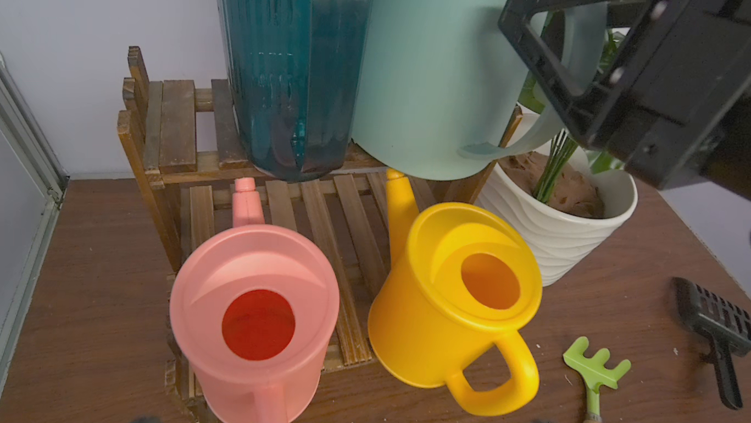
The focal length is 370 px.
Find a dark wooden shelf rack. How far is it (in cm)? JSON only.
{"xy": [176, 127], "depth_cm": 28.1}
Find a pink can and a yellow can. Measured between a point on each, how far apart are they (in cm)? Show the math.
Pink can: at (256, 315), depth ≈ 21.8 cm
Yellow can: at (456, 293), depth ≈ 23.6 cm
Gap in the image plane ≈ 12.4 cm
Depth gap = 23.6 - 21.8 = 1.8 cm
Distance = √(gap in the image plane² + depth gap²) = √(12.4² + 1.8²) = 12.5 cm
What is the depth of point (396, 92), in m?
0.249
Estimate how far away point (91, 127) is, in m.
0.557
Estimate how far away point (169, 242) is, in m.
0.316
